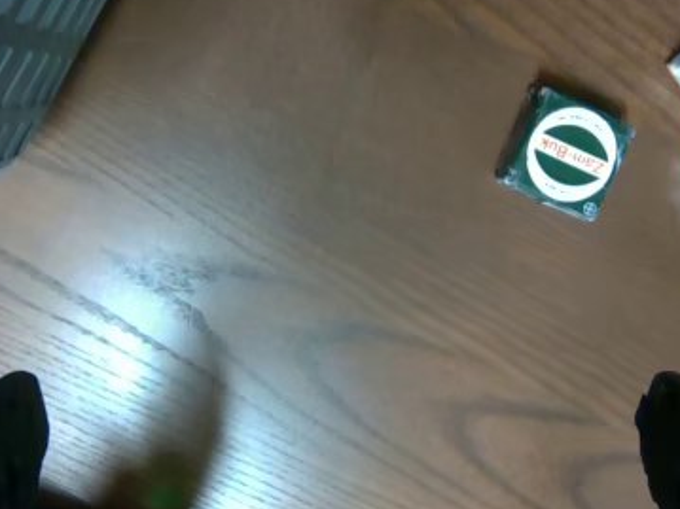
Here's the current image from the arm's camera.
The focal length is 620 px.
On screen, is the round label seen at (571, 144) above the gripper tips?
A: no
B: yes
B
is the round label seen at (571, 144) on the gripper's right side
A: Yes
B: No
A
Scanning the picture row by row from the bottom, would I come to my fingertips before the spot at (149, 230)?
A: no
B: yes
B
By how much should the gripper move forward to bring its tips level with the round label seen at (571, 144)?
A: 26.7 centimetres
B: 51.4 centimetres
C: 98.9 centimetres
A
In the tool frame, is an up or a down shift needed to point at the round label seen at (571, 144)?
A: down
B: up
A
